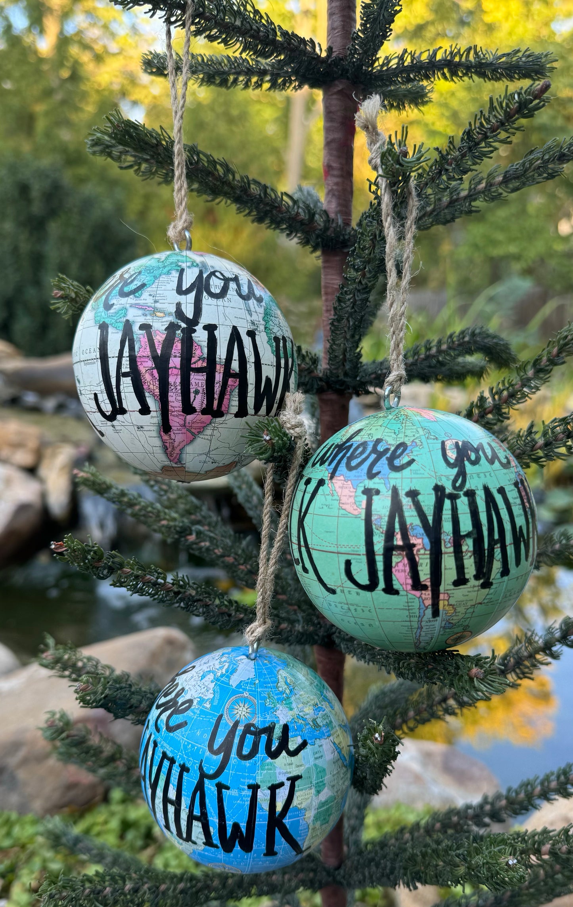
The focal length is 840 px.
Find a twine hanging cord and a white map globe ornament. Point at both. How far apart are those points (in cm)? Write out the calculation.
Twine hanging cord: pixel (391, 244), depth ≈ 33.4 cm
White map globe ornament: pixel (181, 362), depth ≈ 34.9 cm
Offset in the image plane ≈ 9.7 cm
Depth offset = 34.9 − 33.4 = 1.5 cm
Distance = √(offset in the image plane² + depth offset²) = √(9.7² + 1.5²) = 9.8 cm
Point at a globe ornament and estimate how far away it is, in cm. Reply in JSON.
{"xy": [412, 530], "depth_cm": 31.4}
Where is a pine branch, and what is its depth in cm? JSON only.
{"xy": [190, 595], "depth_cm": 41.4}
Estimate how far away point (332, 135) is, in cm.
43.3
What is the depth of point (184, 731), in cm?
35.1
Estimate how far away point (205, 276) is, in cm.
36.4
